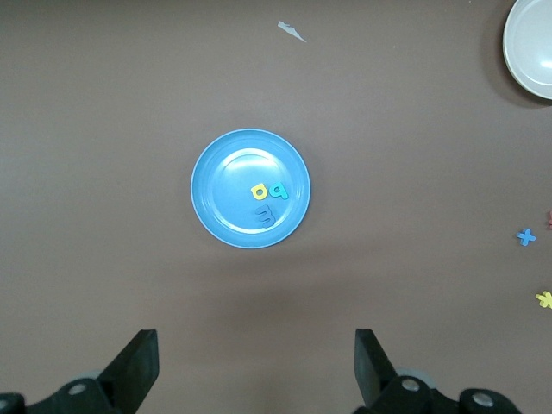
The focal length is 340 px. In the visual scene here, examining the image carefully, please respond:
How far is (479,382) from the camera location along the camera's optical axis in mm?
601

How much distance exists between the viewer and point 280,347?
1.965 ft

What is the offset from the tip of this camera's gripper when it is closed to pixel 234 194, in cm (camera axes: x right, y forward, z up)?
(-6.5, 40.3, 9.0)

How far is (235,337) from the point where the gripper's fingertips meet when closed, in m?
0.469

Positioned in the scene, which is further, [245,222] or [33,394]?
[33,394]

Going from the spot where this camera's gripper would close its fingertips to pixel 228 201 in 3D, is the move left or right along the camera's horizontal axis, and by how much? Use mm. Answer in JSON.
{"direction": "left", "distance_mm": 75}

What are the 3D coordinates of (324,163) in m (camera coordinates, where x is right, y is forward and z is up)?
(0.078, 0.570, 0.081)

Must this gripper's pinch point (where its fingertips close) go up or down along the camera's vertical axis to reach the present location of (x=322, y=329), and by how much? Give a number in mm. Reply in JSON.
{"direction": "down", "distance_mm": 149}

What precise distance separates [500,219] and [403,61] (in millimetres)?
319

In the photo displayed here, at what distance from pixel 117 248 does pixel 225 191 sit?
21.8cm

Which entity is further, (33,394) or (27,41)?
(33,394)

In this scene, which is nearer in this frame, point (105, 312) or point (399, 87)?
point (399, 87)

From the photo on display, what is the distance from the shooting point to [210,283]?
590 millimetres

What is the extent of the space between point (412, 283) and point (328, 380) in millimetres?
233

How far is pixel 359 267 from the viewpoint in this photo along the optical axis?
58.5 centimetres

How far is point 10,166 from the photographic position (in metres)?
0.575

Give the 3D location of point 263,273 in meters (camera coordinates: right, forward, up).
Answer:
(-0.027, 0.587, -0.111)

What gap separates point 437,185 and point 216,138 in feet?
1.270

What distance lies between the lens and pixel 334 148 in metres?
0.567

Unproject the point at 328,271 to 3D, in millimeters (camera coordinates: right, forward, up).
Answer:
(87, 586, -106)

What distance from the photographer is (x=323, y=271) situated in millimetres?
586

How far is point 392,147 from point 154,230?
43.4cm

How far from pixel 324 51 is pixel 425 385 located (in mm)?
553

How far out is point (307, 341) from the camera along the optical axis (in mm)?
598

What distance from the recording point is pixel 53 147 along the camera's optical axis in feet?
1.875
